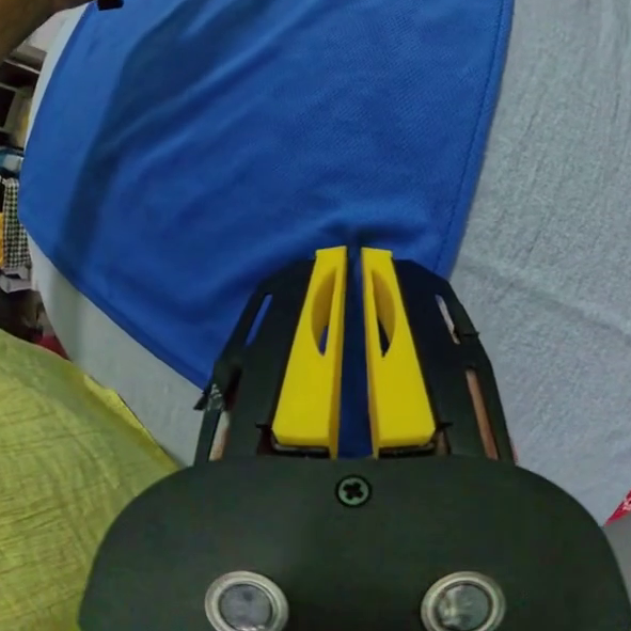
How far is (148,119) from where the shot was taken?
213mm

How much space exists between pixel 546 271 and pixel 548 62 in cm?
14.7

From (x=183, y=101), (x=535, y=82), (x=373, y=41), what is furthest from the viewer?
(x=183, y=101)

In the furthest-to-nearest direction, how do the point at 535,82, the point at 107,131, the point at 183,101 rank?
the point at 107,131 > the point at 183,101 > the point at 535,82

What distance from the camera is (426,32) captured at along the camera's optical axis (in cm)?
12.8

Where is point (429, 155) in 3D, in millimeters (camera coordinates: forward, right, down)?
(149, 66, -94)

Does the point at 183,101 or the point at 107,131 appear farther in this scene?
the point at 107,131

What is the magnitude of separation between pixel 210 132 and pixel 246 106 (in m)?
0.04

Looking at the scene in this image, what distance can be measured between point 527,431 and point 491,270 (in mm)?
118

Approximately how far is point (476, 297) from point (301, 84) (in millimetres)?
185

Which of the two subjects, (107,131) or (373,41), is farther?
(107,131)

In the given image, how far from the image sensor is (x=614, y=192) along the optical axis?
114mm

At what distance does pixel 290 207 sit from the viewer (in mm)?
185

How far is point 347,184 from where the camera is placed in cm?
17.0

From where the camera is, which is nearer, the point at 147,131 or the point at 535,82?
the point at 535,82

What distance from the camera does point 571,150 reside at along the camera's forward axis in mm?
119

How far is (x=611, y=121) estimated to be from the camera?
0.332 feet

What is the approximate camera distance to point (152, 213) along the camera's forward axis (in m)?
0.23

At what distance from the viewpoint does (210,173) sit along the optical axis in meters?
0.20

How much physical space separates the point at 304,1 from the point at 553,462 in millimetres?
408

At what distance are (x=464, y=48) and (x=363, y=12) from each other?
8.2cm

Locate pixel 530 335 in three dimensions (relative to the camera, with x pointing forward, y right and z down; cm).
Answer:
(15.3, 13.1, 1.7)

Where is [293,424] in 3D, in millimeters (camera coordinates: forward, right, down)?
(68, -6, 25)
